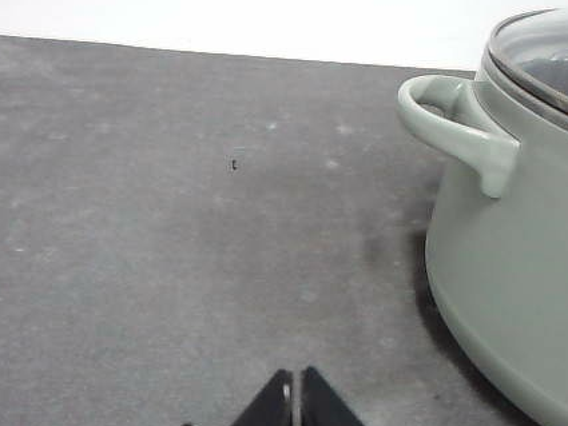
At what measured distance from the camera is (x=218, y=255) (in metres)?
0.37

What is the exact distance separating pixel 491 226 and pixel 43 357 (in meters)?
0.21

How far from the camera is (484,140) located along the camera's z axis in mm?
227

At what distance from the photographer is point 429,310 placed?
334 millimetres

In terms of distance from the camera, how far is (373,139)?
538 millimetres

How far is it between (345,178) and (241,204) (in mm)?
92

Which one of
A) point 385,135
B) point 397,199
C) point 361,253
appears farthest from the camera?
point 385,135

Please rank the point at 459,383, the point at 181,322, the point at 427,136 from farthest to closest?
the point at 181,322
the point at 459,383
the point at 427,136

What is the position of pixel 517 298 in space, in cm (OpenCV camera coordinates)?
(9.1, 3.3, 23.3)

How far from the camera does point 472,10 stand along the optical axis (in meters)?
0.71

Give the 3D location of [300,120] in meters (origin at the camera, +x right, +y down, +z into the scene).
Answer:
(0.015, -0.085, 0.564)

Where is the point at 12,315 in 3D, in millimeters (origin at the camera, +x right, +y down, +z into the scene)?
(-136, 52, 308)

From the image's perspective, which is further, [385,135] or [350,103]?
[350,103]

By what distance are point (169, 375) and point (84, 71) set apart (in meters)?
0.45

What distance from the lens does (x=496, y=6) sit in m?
0.70

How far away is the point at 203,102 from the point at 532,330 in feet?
1.39

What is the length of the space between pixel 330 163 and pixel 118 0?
35.8cm

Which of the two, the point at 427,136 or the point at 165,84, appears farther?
the point at 165,84

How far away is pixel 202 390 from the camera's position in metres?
0.27

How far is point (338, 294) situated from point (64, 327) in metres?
0.14

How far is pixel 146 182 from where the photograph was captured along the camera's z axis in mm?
439

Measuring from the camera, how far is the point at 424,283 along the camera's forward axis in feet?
1.17

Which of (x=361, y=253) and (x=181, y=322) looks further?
(x=361, y=253)
